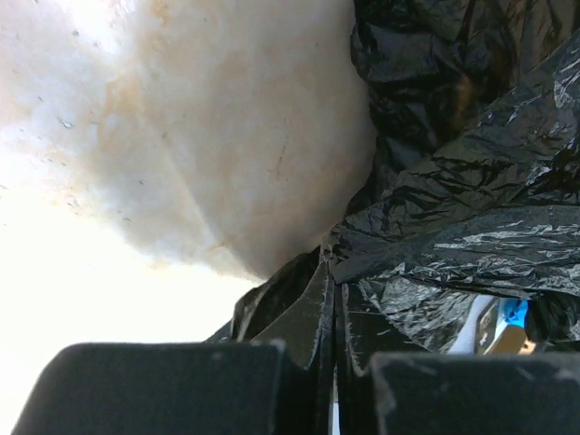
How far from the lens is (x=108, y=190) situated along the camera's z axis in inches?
8.77

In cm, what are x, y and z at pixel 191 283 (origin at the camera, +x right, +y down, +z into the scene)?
(-6.5, 4.4, 28.0)

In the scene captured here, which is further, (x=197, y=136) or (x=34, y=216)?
(x=197, y=136)

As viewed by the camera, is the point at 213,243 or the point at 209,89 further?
the point at 213,243

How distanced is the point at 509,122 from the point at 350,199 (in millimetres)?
192

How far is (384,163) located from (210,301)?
17.8cm

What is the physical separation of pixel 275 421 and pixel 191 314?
26.8cm

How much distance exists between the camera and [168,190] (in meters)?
0.244

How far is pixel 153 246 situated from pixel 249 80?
4.57 inches

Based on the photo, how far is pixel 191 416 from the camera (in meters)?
0.032

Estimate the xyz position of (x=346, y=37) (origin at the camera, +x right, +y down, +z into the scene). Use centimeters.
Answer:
(4.0, -12.9, 28.5)

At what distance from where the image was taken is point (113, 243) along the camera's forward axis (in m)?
0.236

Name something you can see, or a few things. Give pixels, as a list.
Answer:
- trash bag (539,178)

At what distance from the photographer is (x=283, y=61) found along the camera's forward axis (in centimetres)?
26.0

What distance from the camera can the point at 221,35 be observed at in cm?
22.8

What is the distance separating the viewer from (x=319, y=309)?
0.099m

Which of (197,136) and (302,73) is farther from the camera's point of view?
(302,73)

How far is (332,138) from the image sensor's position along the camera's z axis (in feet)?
1.028
